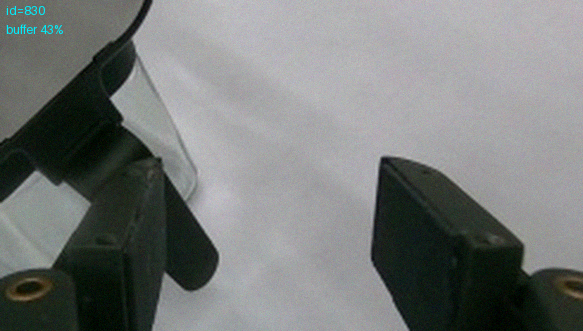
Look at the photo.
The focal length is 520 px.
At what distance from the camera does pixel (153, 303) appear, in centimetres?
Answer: approx. 8.2 centimeters
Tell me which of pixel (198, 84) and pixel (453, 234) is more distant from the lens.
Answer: pixel (198, 84)
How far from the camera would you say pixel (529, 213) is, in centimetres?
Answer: approx. 17.3 centimeters
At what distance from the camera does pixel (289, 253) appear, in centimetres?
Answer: approx. 17.6 centimeters
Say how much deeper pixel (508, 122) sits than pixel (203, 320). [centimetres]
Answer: approx. 2.6 centimeters
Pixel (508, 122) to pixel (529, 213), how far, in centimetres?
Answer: approx. 3.6 centimeters
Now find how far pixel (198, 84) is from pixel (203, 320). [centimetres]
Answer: approx. 10.7 centimeters
